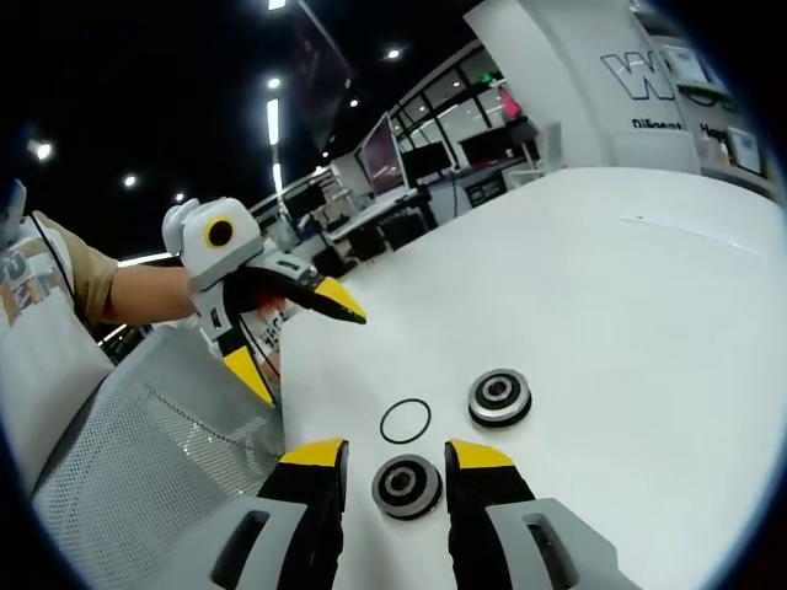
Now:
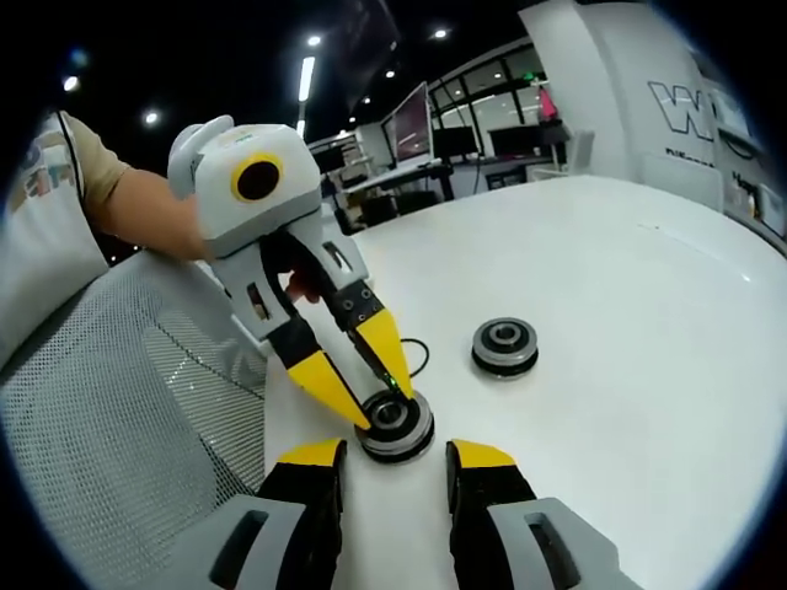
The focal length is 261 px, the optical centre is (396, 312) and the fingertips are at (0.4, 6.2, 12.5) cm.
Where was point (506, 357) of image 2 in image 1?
[501, 412]
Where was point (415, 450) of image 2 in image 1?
[426, 509]
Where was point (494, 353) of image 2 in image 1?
[489, 410]
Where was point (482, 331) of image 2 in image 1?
[475, 388]
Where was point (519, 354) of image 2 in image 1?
[513, 406]
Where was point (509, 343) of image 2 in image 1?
[502, 398]
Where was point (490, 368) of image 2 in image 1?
[487, 423]
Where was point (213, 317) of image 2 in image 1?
[224, 391]
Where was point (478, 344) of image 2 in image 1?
[474, 403]
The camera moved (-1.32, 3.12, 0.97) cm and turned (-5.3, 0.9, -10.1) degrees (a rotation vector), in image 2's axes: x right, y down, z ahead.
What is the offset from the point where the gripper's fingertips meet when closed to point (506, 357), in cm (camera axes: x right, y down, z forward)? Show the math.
Match in image 1: (501, 412)
Lens distortion: too large to triangulate
Depth by eye ≈ 13.9 cm
Right of the camera ≈ 6.3 cm
Down from the camera ≈ 2.6 cm
Offset = (right, down, depth) - fingertips = (6.3, 2.6, 13.9) - (0.4, 6.2, 12.5) = (5.9, -3.6, 1.4) cm
Is that point where the fingertips would close? no
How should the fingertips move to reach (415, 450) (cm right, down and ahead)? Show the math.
Match in image 1: (426, 509)
Lens distortion: too large to triangulate
Depth by eye ≈ 11.5 cm
Right of the camera ≈ 0.9 cm
Down from the camera ≈ 6.8 cm
Offset = (right, down, depth) - fingertips = (0.9, 6.8, 11.5) - (0.4, 6.2, 12.5) = (0.5, 0.6, -1.0) cm
Is that point where the fingertips would close? yes
